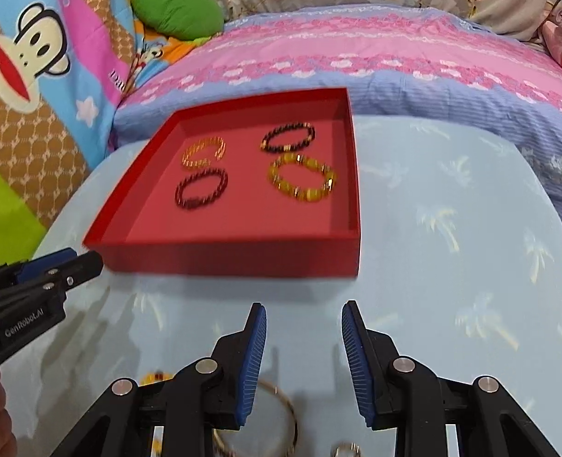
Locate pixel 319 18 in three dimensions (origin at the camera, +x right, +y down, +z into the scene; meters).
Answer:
(0.111, -0.696, 0.753)

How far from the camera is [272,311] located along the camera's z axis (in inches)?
7.74

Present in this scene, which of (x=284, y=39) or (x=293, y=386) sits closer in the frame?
(x=293, y=386)

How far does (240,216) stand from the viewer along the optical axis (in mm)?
265

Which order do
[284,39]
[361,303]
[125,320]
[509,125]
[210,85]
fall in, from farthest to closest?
[284,39] > [210,85] > [509,125] > [125,320] > [361,303]

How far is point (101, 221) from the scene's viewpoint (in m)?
0.243

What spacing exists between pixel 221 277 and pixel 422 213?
0.582ft

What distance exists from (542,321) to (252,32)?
95.9 centimetres

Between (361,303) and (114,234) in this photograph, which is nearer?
(361,303)

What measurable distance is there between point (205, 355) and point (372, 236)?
15.7cm

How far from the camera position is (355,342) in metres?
0.092

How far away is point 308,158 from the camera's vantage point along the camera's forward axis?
0.966 feet

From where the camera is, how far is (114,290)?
23.7cm

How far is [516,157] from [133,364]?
457 mm

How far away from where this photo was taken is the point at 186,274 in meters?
0.227

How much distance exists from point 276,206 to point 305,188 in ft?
0.104

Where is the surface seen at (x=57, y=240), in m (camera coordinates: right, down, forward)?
(-0.318, 0.013, 0.314)

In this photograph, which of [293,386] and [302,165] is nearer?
[293,386]

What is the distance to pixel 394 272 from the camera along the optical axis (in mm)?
197

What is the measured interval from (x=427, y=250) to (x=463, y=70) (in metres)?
0.413

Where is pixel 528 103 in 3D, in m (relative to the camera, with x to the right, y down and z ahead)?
(0.386, -0.209, 0.294)

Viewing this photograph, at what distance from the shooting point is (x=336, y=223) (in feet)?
0.775

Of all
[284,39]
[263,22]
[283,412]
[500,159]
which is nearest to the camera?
[283,412]
